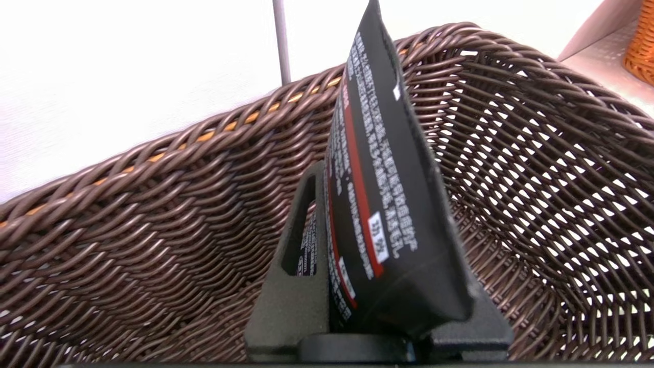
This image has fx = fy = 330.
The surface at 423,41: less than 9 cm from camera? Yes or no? no
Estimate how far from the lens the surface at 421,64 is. approx. 0.174 m
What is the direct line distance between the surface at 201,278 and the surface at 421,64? approx. 0.162 m
